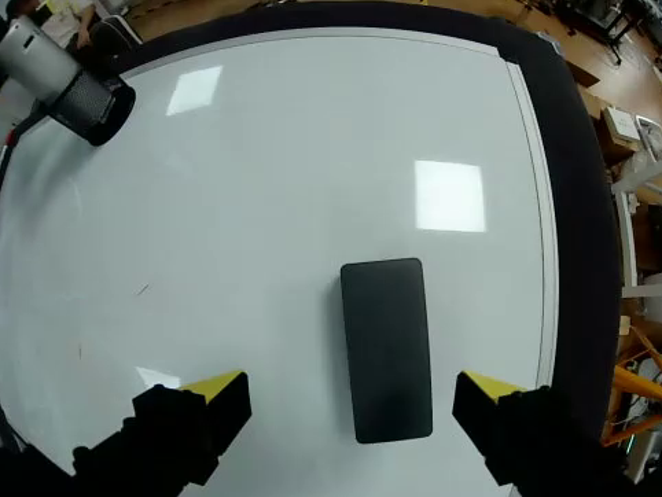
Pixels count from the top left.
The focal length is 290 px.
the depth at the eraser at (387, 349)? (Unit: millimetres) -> 147
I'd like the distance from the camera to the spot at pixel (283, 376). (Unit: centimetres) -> 18.8
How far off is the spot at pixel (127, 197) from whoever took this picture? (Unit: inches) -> 8.8
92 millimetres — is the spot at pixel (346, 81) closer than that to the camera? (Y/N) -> N
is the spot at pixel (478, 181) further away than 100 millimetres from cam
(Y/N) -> Y
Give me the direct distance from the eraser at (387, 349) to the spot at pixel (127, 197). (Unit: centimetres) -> 26.2
